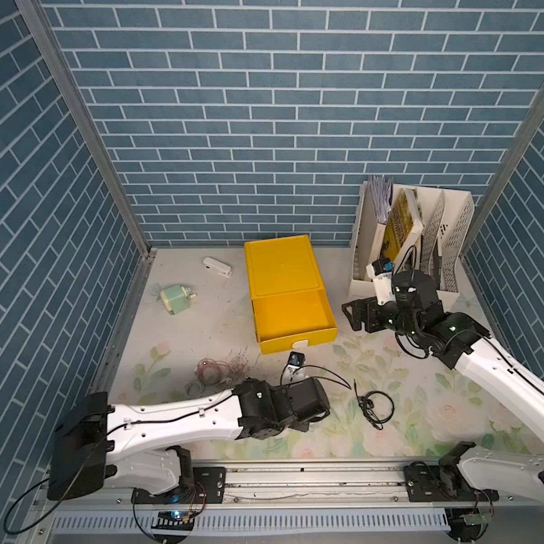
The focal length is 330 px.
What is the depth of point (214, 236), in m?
1.242
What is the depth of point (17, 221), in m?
0.684
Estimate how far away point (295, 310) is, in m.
0.874
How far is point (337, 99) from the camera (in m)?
0.877
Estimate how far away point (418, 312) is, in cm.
56.4
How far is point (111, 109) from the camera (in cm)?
88.9
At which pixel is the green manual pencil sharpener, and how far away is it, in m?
(177, 298), 0.997 m
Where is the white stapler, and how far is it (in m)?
(210, 264), 1.151 m
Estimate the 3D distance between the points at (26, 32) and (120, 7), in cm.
21.0
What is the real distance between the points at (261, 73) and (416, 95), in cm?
40.0
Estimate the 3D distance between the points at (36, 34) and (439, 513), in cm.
136.6
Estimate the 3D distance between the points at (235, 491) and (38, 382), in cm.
50.3
